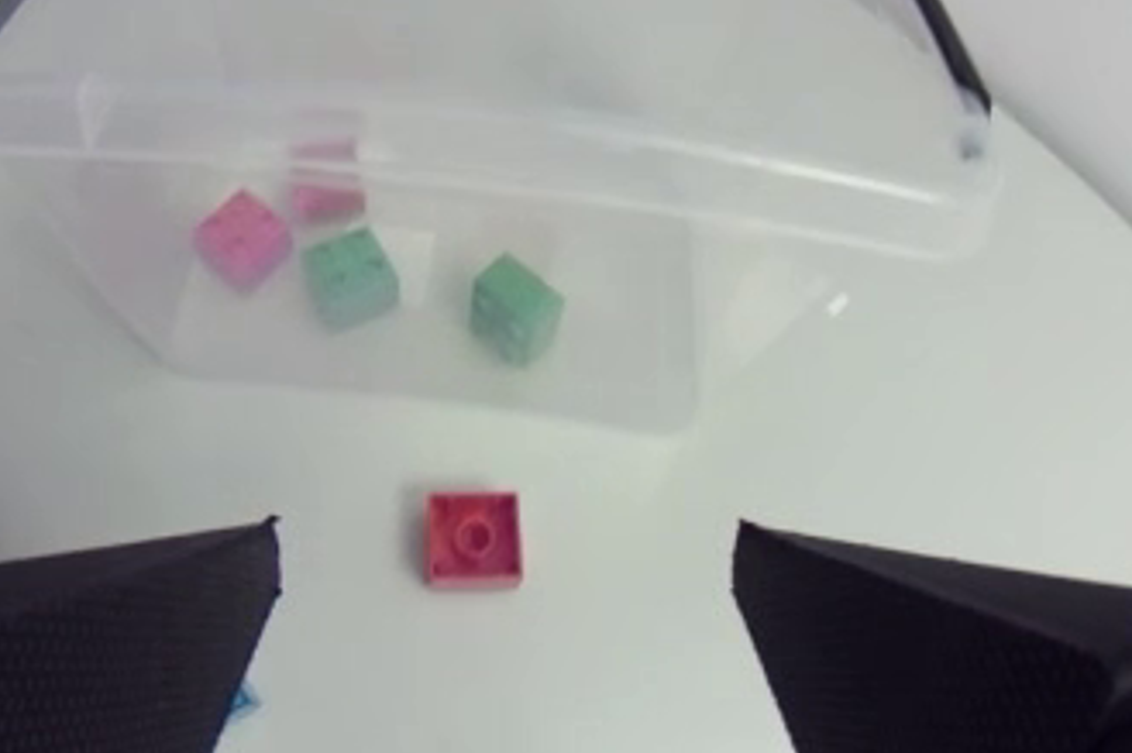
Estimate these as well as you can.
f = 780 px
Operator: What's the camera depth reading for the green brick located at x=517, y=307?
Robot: 232 millimetres
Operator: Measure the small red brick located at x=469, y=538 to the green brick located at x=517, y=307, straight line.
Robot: 89 millimetres
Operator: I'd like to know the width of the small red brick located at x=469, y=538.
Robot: 34 millimetres
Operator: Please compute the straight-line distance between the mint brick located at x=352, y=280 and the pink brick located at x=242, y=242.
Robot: 35 millimetres
